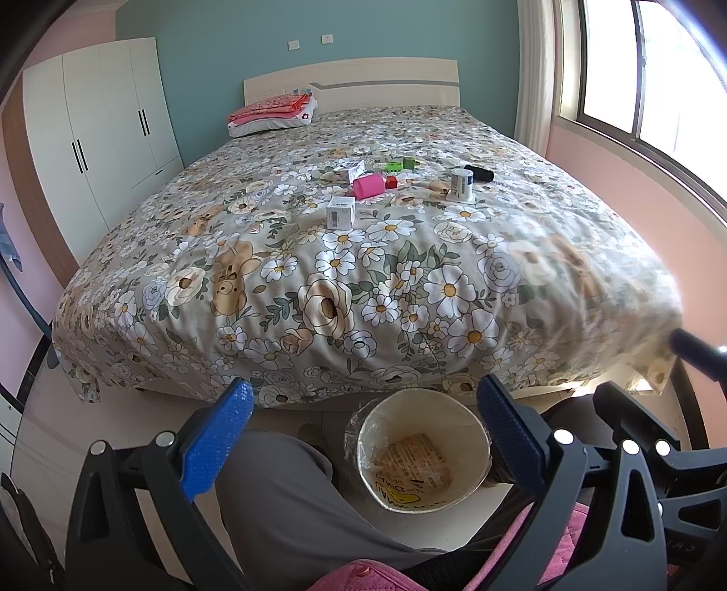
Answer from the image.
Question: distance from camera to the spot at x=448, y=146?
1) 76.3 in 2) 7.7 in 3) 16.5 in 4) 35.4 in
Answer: 4

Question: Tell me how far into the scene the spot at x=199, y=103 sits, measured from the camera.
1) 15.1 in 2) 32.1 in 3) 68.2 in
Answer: 3

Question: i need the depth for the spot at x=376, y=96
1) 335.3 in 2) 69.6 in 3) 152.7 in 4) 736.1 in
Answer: 2

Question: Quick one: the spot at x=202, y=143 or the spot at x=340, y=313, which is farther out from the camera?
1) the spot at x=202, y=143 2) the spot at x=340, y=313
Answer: 1

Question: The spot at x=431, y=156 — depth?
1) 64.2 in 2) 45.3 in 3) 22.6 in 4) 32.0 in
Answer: 4

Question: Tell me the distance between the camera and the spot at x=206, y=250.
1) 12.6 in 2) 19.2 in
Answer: 2

